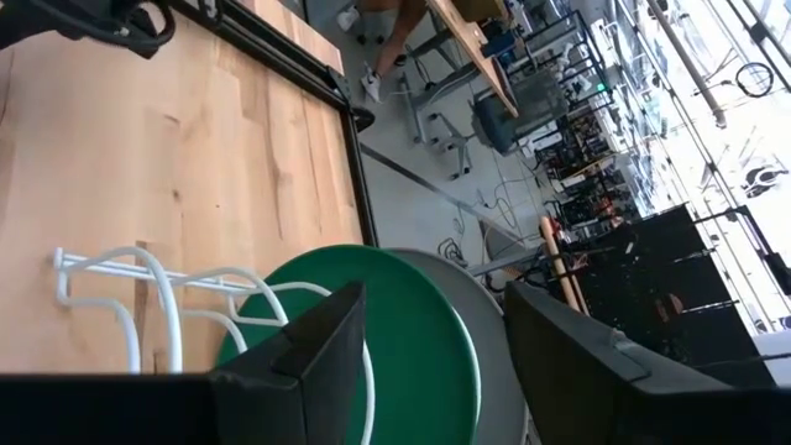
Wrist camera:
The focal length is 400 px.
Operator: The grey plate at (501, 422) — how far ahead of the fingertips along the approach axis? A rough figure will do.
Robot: About 6 in
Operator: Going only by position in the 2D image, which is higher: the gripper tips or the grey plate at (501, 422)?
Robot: The gripper tips
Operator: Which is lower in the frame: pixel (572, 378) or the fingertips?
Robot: Pixel (572, 378)
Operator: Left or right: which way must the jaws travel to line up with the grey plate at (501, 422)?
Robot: Right
